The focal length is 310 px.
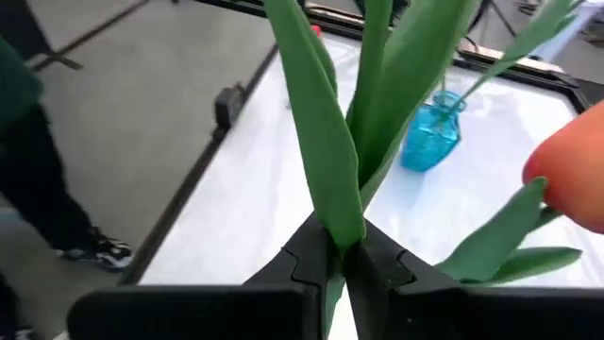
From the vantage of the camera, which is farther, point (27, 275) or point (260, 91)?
point (27, 275)

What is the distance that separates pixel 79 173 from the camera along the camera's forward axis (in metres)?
1.46

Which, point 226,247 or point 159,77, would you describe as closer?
point 226,247

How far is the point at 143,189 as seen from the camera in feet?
4.79

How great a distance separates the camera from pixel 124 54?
2173mm

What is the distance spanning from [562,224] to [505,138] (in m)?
0.20

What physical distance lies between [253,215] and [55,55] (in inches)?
97.24

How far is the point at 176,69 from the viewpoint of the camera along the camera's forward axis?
2154 mm

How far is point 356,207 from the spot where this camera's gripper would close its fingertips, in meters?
0.03

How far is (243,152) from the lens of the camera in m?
0.48

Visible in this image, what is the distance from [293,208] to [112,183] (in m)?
1.37

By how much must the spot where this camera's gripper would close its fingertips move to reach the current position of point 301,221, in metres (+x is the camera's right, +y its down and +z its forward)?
(-0.015, 0.046, 0.302)

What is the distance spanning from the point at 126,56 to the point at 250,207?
90.85 inches

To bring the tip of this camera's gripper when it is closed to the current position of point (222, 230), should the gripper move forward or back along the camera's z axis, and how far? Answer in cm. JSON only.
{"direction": "forward", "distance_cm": 27.4}

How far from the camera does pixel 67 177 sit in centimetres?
143.2

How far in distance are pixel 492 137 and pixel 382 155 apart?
62.3 cm

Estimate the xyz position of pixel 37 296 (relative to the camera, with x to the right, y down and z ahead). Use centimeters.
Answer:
(-93.3, 42.7, 104.9)

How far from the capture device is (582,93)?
2.548 ft

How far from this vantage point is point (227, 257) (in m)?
0.36

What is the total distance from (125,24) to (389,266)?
10.074 ft

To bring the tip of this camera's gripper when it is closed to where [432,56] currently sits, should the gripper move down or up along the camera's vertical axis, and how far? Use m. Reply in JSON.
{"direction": "up", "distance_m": 0.053}

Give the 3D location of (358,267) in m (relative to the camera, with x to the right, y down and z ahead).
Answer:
(0.013, 0.023, 0.075)

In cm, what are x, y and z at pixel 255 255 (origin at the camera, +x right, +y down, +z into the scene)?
(-6.0, 10.0, 37.0)

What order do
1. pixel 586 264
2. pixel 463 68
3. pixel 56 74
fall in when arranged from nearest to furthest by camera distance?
pixel 586 264, pixel 463 68, pixel 56 74

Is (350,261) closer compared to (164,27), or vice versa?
(350,261)

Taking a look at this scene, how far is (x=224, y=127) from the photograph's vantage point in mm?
497

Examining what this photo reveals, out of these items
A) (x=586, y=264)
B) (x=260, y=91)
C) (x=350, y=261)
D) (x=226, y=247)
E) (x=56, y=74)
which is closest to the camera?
(x=350, y=261)
